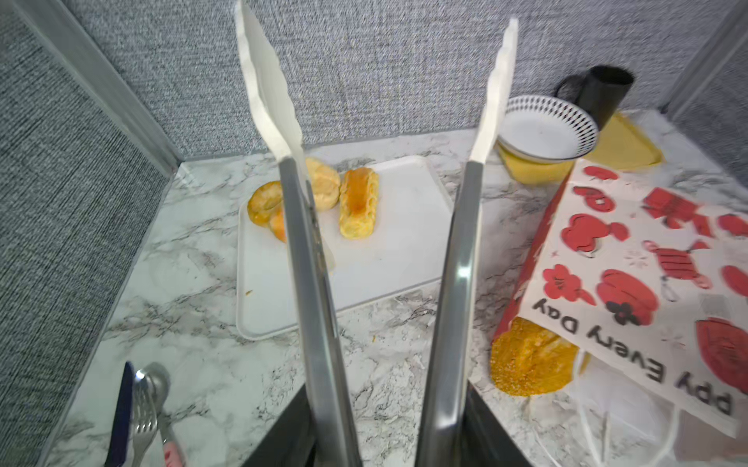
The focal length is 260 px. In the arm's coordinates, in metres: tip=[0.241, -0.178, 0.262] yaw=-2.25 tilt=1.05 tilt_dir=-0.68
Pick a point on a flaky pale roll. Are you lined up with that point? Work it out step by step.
Flaky pale roll: at (359, 190)
Spot straight below the gripper: (385, 410)
Offset right in the image ≈ -0.039 m
Offset up in the image ≈ 0.295 m
Image right, in the arm's axes = (cos(yaw), sin(yaw)) = (cos(-2.25), sin(-2.25)) = (-0.628, -0.778)
Image up, in the arm's axes = (-sin(yaw), cos(yaw)) = (0.778, -0.628)
Move = offset right × image right + offset up × image up = -0.039 × (-0.628, -0.778) + 0.295 × (0.778, -0.628) = (0.254, -0.155) m
Goal = tip + move = (0.241, -0.178) + (0.254, -0.155) = (0.495, -0.333) m
Length of the move = √(0.254² + (-0.155)²) = 0.298 m
Lined up (within 0.02 m)? 0.298 ≥ 0.02, so no
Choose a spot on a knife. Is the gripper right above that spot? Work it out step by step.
Knife: at (120, 425)
Spot straight below the gripper: (385, 410)
Offset right in the image ≈ -0.317 m
Offset up in the image ≈ -0.012 m
Image right, in the arm's axes = (cos(yaw), sin(yaw)) = (cos(-2.25), sin(-2.25)) = (-0.628, -0.778)
Image up, in the arm's axes = (-sin(yaw), cos(yaw)) = (0.778, -0.628)
Move = offset right × image right + offset up × image up = -0.317 × (-0.628, -0.778) + (-0.012) × (0.778, -0.628) = (0.190, 0.254) m
Goal = tip + move = (0.241, -0.178) + (0.190, 0.254) = (0.431, 0.076) m
Length of the move = √(0.190² + 0.254²) = 0.317 m
Lined up (within 0.02 m)? 0.317 ≥ 0.02, so no
